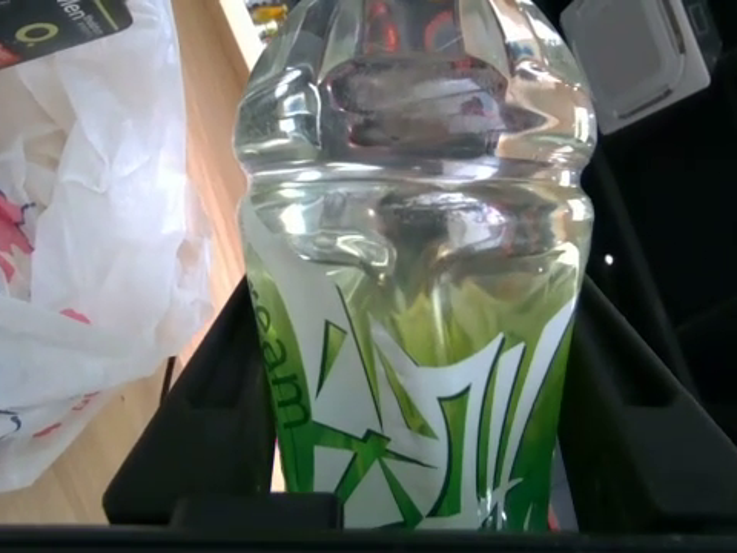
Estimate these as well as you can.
[request] Under 40 centimetres from the camera, the crumpled bag at (9, 307)?
[reply] Yes
[request] Tell me the distance from the camera to point (665, 63). (Unit: cm)
[reply] 214.3 centimetres
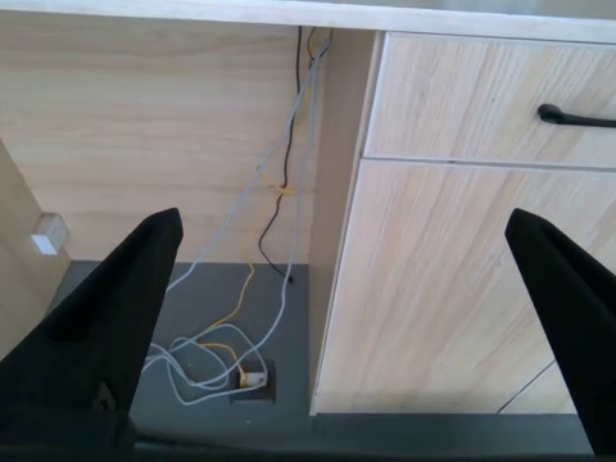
[request] Under 20 centimetres from the camera, the drawer at (548, 103)?
[reply] No
[request] Tell me the distance from the camera to point (603, 158). (Unit: cm)
[reply] 43.5 centimetres
